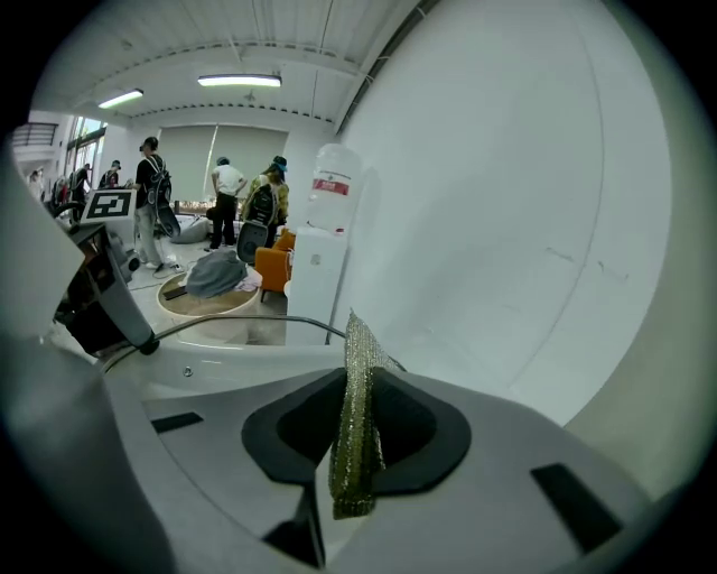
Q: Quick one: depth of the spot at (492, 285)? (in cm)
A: Looks like 23.0 cm.
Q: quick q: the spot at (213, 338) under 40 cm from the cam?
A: Nope
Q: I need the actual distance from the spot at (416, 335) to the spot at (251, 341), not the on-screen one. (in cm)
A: Approximately 124.9 cm.
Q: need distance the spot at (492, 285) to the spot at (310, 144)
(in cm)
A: The distance is about 422.9 cm.
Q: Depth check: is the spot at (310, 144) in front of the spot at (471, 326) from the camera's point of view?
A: Nope
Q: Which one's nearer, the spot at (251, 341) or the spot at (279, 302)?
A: the spot at (251, 341)
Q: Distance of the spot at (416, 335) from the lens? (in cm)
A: 38.2 cm from the camera.
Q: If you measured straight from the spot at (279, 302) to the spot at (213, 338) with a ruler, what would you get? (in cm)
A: Around 90.2 cm, point to point.
